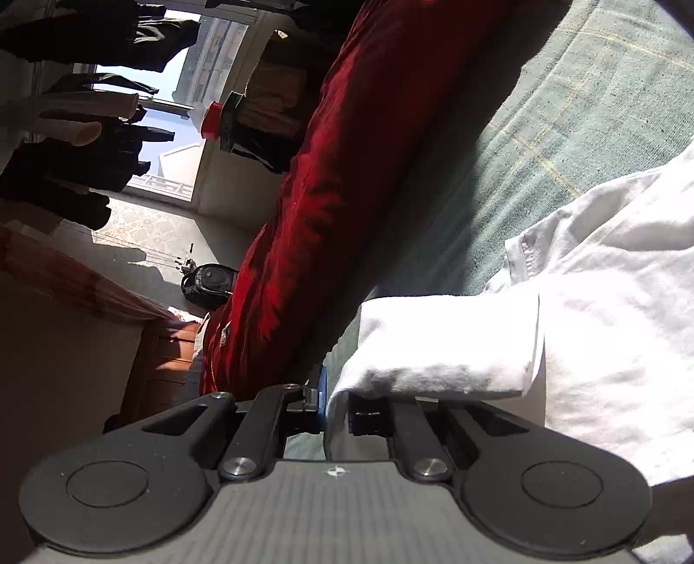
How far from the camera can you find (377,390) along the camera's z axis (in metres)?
0.090

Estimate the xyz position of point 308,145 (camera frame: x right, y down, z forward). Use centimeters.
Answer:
(-6.6, -35.2, 68.4)

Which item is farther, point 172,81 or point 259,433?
point 172,81

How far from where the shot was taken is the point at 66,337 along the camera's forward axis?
4.218 feet

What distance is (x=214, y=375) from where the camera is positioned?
1063 mm

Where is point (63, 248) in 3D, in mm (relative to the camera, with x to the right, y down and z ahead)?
(-1834, -336, 1579)

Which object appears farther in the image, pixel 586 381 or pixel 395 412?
pixel 586 381

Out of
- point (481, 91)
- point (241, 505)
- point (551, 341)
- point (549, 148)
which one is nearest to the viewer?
point (241, 505)

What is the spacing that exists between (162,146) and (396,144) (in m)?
2.272

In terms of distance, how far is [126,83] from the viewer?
51.81 inches

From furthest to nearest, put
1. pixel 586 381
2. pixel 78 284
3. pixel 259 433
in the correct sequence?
pixel 78 284
pixel 586 381
pixel 259 433

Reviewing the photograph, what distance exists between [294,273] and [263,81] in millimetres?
1183

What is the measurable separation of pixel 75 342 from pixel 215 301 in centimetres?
87.4

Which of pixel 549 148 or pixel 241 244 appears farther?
pixel 241 244

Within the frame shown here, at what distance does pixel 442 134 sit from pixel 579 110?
0.198 m

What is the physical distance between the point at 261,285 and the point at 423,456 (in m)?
0.779

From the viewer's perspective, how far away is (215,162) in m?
2.072

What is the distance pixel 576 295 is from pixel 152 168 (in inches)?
106.45

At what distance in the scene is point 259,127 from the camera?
1396mm

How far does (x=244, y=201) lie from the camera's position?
2303mm

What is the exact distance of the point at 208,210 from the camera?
2.382 metres

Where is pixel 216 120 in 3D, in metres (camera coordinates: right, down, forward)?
(-0.601, -0.891, 1.365)

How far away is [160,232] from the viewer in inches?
82.73
